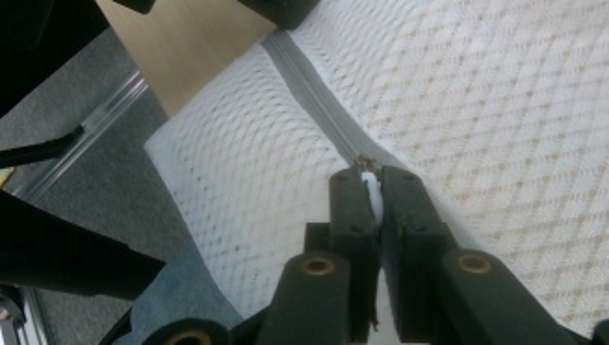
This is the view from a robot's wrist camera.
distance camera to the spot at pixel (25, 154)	48.4 in
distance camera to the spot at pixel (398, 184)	3.7 in
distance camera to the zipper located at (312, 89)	7.6 in
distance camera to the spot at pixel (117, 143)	47.6 in
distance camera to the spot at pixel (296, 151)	7.0 in
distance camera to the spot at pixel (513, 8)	6.4 in
